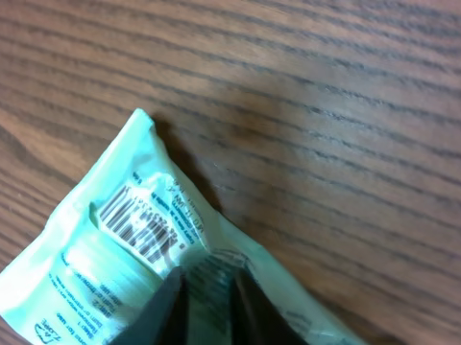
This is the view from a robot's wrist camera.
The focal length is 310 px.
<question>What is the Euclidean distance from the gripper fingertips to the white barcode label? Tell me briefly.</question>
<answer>The distance from the fingertips to the white barcode label is 1.2 inches.</answer>
